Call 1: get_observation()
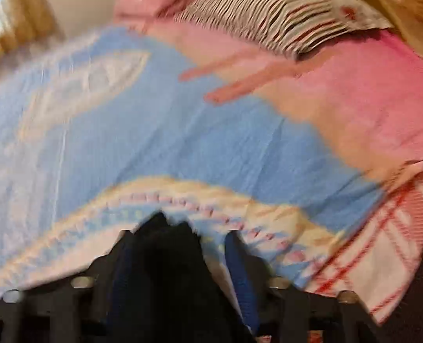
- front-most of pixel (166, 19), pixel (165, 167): pixel (165, 167)
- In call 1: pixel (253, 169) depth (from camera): 20.0 cm
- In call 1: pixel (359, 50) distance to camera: 36.3 cm
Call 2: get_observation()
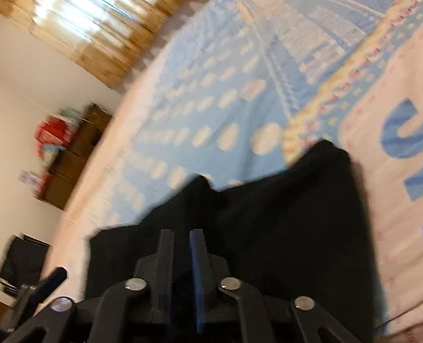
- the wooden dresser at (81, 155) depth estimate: 209.0 cm
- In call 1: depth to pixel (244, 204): 17.4 cm
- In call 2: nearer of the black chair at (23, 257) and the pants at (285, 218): the pants
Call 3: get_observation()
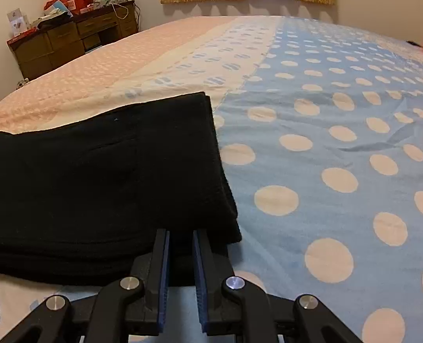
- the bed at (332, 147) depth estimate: 19.7 cm
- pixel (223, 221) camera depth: 11.5 cm
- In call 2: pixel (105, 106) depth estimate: 259.9 cm
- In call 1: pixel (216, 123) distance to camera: 26.8 cm
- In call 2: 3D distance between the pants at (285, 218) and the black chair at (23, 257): 228.6 cm
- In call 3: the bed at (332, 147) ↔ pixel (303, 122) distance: 4.5 cm
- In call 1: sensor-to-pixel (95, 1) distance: 155.9 cm
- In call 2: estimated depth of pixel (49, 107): 250.9 cm
